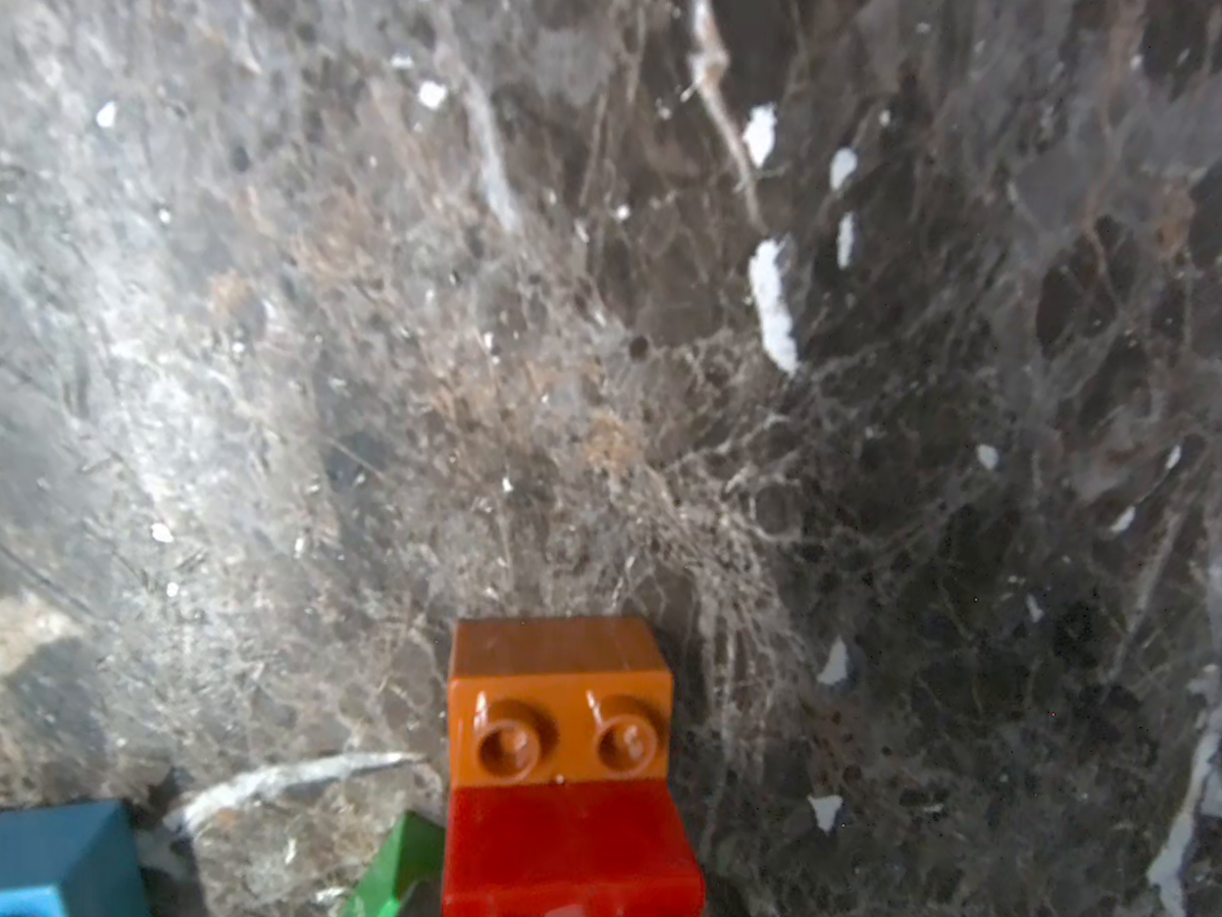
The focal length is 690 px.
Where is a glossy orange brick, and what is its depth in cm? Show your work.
Pixel: (558, 689)
Edge pixels: (448, 704), (671, 696)
Size in pixels = sqrt((671 - 448)^2 + (704 - 696)^2) = 223 px
Real size ≈ 3.2 cm
Depth = focal length * real size / size in pixels = 690 * 3.2 / 223 = 9.9 cm
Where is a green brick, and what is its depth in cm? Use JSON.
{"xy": [415, 842], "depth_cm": 11.6}
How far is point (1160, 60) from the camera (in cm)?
10.0
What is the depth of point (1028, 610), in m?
0.12
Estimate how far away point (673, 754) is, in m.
0.12
